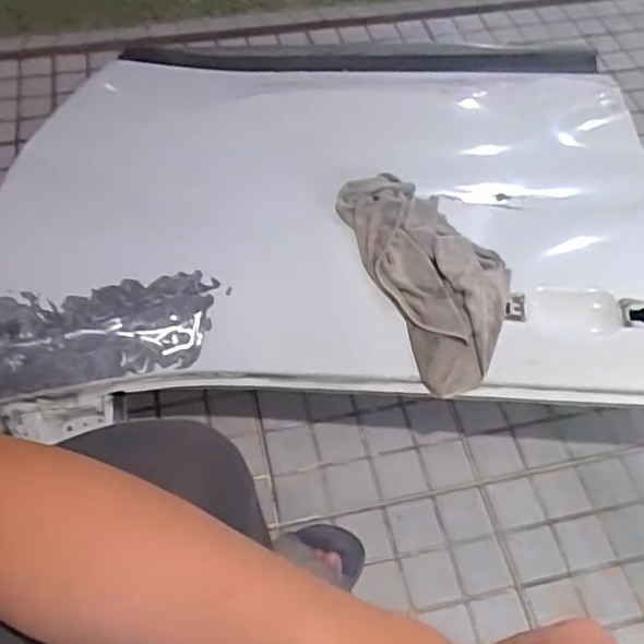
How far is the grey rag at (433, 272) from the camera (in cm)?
98.2
